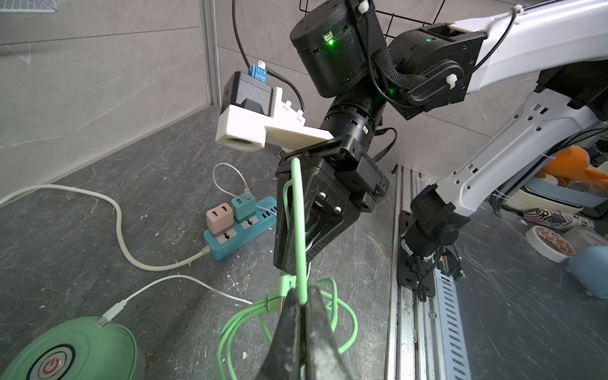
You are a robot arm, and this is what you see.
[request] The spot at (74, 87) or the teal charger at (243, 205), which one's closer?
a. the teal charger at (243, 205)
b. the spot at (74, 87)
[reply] a.
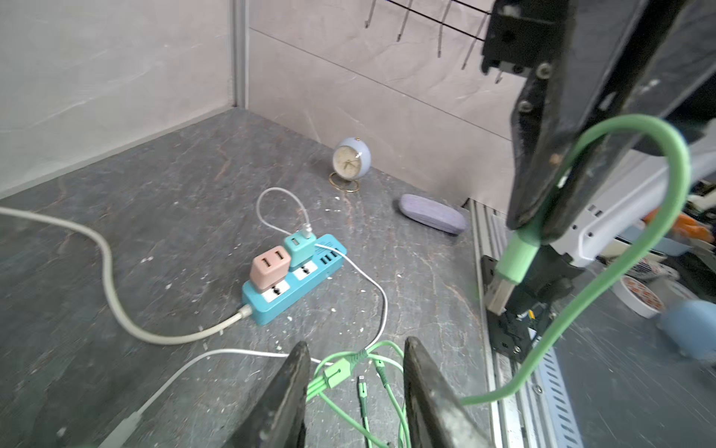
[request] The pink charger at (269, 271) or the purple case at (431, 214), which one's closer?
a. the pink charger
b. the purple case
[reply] a.
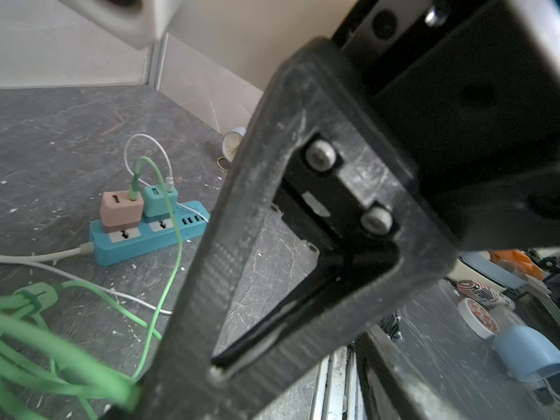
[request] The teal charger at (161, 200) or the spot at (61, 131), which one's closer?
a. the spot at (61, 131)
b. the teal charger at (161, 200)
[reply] b.
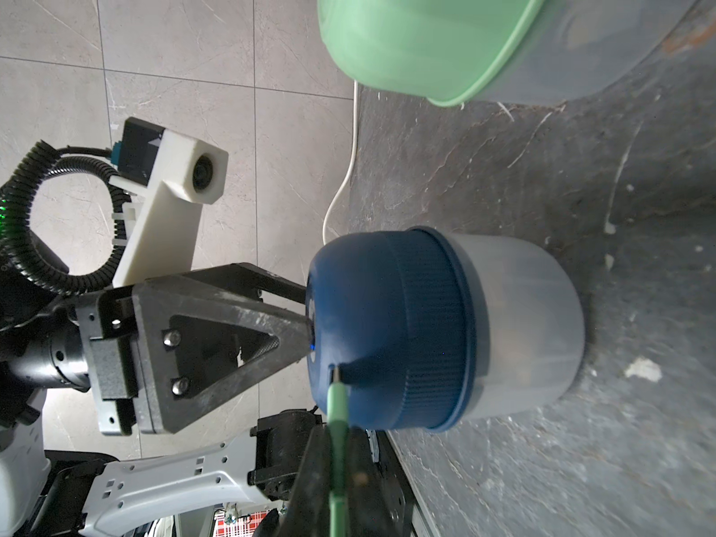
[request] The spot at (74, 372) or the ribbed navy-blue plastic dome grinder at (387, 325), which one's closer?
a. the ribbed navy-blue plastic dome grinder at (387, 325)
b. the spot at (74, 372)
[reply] a.
